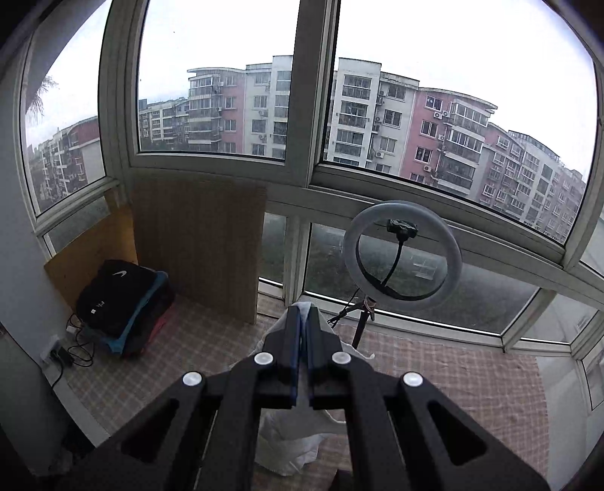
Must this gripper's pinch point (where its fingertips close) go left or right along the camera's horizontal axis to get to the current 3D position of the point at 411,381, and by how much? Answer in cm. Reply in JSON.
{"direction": "right", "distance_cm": 3.6}

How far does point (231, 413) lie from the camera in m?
0.05

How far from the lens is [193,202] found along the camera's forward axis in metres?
0.54

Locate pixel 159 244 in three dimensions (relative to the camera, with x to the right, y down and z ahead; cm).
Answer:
(-45.0, -2.8, 62.7)

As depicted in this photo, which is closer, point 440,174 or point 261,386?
point 261,386

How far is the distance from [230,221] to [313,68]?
401 millimetres

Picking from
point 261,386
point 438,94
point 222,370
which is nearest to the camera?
point 261,386

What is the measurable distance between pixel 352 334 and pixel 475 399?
0.52m

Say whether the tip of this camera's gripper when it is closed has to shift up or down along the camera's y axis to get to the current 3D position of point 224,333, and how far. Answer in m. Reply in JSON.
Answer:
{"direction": "down", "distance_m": 0.210}

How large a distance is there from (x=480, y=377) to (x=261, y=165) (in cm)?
98.3

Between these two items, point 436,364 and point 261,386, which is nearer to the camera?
point 261,386

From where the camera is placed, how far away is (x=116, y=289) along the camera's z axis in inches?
20.67

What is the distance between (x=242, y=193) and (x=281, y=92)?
26.0cm

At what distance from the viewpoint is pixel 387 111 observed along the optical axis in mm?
431

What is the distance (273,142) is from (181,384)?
0.56m

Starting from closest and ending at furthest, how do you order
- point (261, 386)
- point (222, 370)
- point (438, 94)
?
point (261, 386)
point (438, 94)
point (222, 370)

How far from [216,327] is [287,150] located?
1.808 feet

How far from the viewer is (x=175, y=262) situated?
2.098 feet

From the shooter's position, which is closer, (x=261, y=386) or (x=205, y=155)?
(x=261, y=386)

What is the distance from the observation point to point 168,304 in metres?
0.68

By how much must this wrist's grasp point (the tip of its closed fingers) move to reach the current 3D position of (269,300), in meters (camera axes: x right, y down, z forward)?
(-0.116, 0.126, 0.653)

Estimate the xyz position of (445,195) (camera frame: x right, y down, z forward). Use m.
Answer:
(0.333, -0.134, 0.461)

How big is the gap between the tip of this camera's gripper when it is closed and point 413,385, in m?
0.08

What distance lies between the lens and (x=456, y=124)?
1.286ft

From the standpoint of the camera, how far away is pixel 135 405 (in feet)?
1.29

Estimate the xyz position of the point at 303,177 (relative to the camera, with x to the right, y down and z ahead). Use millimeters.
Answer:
(0, -173, 516)

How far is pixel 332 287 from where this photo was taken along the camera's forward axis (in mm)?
764
